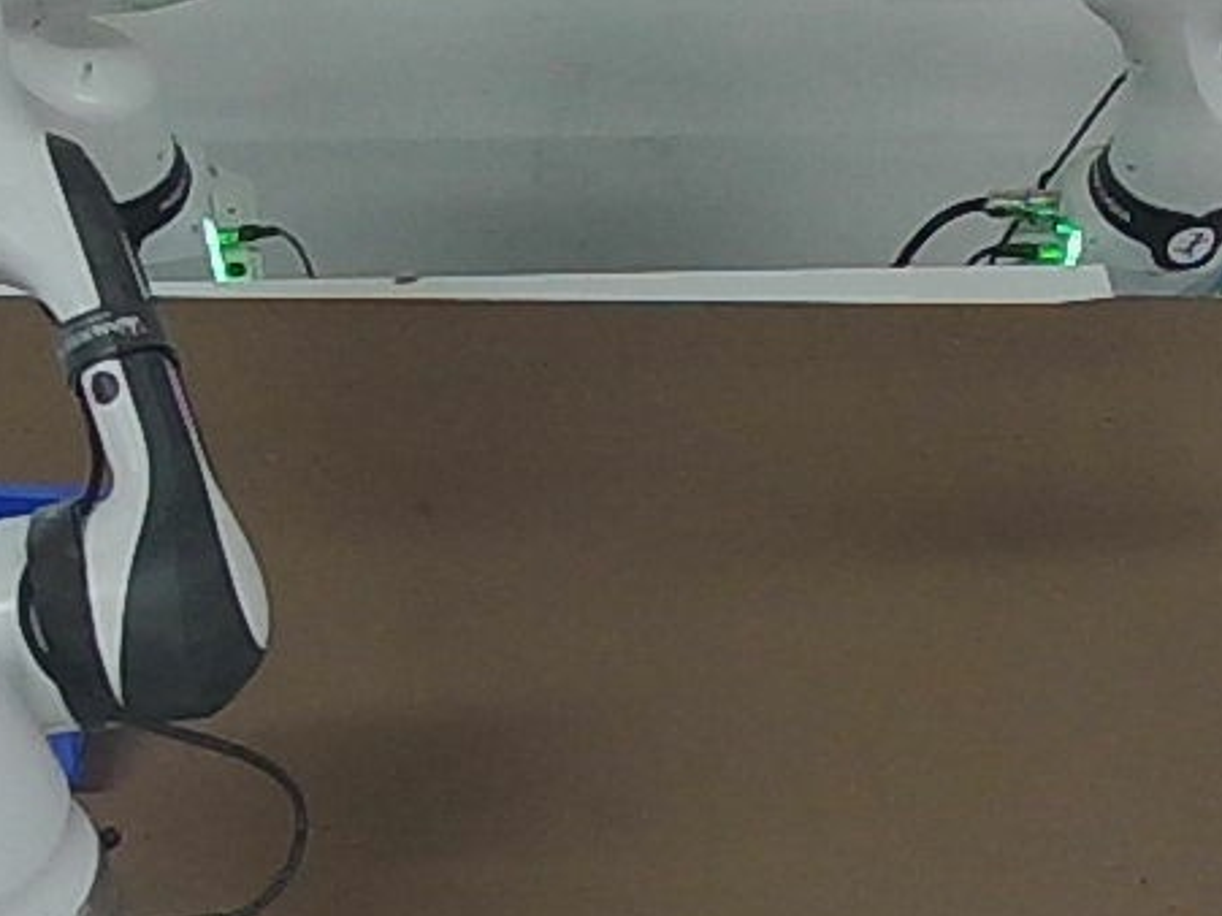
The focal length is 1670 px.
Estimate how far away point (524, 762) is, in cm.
101.1
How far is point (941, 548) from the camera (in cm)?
111.1
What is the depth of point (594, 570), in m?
1.098
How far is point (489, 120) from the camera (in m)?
1.865
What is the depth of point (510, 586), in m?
1.086
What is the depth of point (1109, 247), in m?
1.334
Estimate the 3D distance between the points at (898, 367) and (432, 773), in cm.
46.6
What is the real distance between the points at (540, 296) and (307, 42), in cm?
70.0
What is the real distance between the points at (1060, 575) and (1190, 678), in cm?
10.8
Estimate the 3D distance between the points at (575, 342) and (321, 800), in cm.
40.7
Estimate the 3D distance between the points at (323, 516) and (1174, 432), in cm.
59.3
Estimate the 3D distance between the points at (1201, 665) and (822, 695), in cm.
24.3
